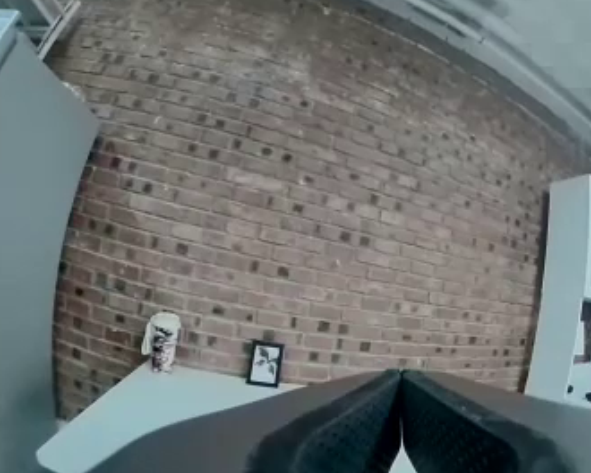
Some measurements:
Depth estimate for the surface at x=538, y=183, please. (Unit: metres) 1.092 m
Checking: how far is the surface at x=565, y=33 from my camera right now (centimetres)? 70.2 cm
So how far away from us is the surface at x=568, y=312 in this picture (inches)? 31.5 in
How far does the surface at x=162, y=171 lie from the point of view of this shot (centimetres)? 97.9 cm
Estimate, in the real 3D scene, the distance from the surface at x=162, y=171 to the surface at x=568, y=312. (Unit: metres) 1.820 m
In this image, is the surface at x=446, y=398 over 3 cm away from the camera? yes
